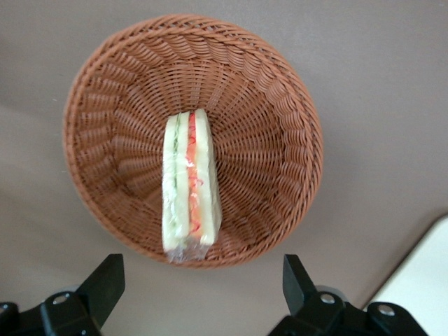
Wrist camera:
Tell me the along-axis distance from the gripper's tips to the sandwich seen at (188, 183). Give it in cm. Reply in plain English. 11 centimeters from the fingertips.
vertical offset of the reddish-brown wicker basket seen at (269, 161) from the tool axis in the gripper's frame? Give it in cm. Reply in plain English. Move the gripper 4 centimeters up.
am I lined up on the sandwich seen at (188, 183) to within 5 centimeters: yes
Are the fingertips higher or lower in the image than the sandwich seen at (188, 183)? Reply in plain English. The fingertips are lower in the image.
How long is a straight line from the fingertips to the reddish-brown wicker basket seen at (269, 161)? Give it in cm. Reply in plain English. About 20 centimeters.
